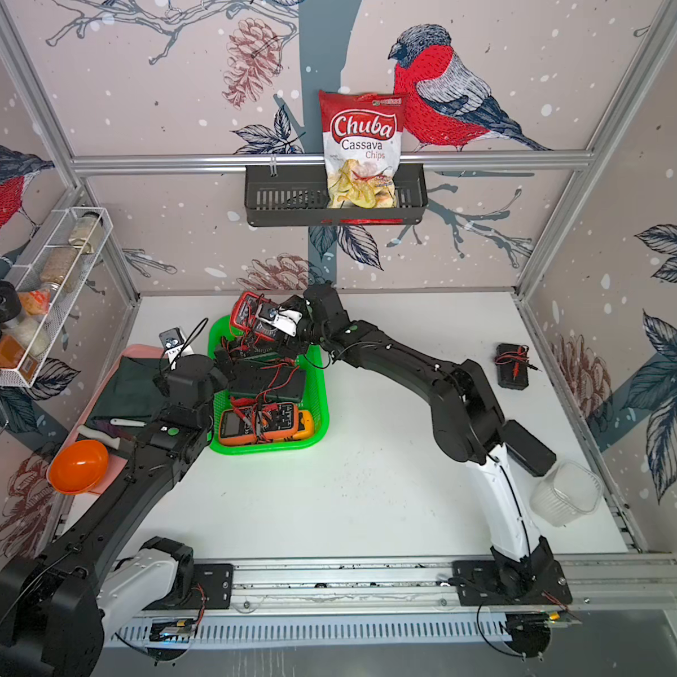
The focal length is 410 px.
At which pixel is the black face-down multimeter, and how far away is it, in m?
(272, 378), 0.918 m
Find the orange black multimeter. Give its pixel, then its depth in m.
(263, 422), 0.865 m
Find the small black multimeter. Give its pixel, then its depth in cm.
(511, 359), 101.8 cm
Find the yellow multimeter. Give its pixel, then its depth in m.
(305, 431), 0.893 m
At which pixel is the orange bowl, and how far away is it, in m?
(76, 467), 0.858 m
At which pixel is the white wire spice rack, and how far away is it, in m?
(70, 239), 0.852 m
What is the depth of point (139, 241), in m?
1.148
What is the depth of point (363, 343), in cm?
70.2
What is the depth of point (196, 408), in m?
0.612
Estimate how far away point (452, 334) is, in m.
1.132
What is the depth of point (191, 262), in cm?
119.8
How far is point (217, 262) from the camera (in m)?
1.207
